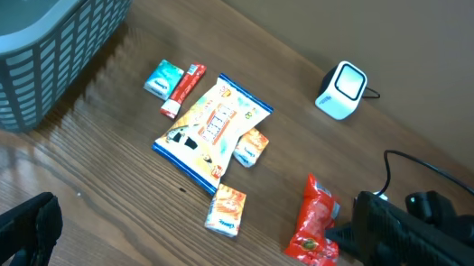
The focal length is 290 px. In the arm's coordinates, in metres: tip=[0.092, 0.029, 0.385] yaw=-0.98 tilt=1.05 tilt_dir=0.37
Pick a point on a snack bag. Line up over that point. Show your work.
Snack bag: at (198, 143)
Where the gripper would land: (102, 262)
Error right in the image: about 0.131 m
Error up in the image: about 0.197 m
Image right, in the arm's axes = (cos(yaw), sin(yaw)) = (cos(-0.98), sin(-0.98)) = (0.557, -0.830)
Image up, in the arm's axes = (-sin(yaw), cos(yaw)) = (0.830, 0.557)
Move = error right * image right + error up * image up = 0.131 * (0.557, -0.830) + 0.197 * (0.830, 0.557) = (0.236, 0.001) m
New position = tip + move = (0.092, 0.029) + (0.236, 0.001) = (0.328, 0.030) m
Distance to move = sqrt(0.236^2 + 0.001^2) = 0.236 m
Lined up before moving (within 0.02 m)? 0.236 >= 0.02, so no
